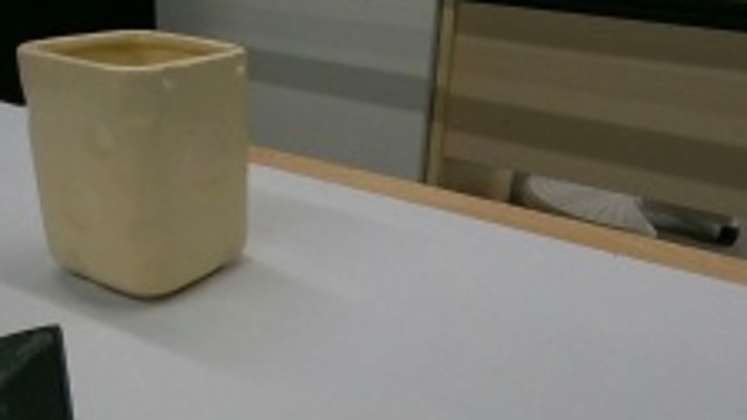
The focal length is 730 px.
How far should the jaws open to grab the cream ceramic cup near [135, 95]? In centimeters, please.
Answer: 9.6 centimeters
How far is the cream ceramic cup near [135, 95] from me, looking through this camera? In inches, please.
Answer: 11.5 inches
